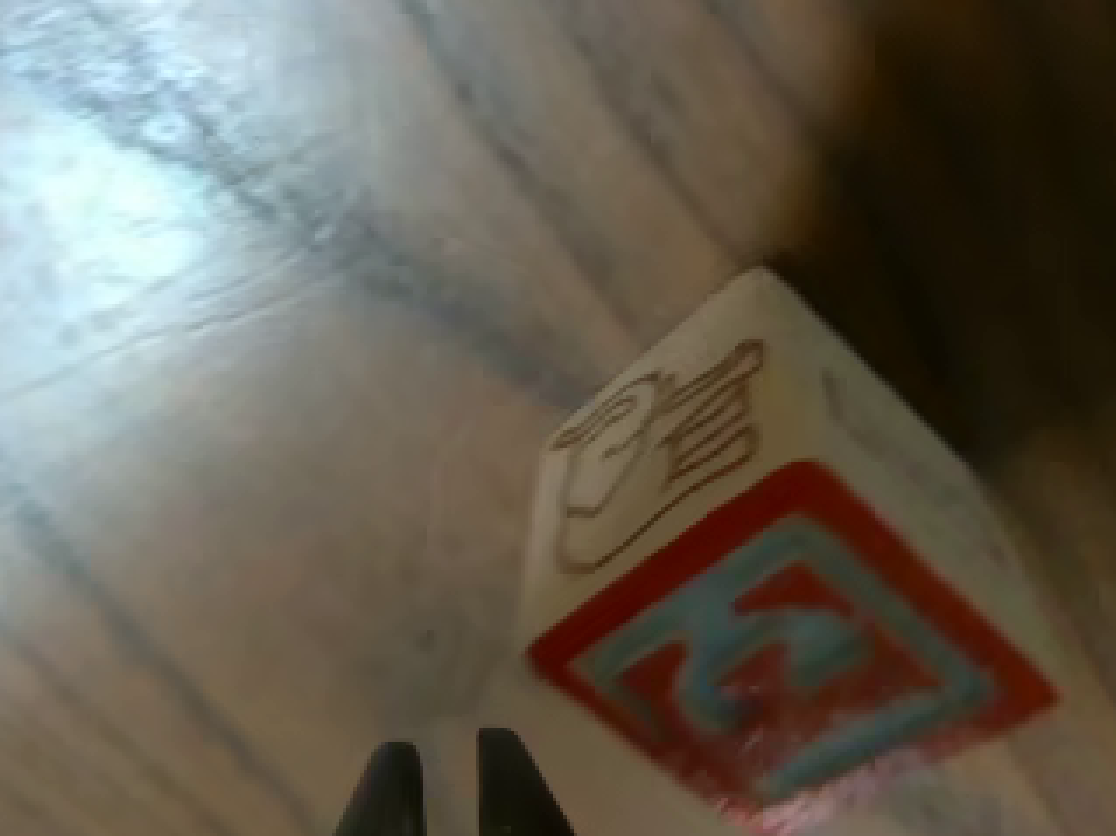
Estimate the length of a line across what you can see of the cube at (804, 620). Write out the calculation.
Actual size ≈ 4.1 cm
Opposite edges: (589, 405), (940, 756)
Size in the image = sqrt((940 - 589)^2 + (756 - 405)^2) = 496 px
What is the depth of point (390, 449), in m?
0.117
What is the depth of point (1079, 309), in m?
0.097
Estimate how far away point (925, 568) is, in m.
0.076
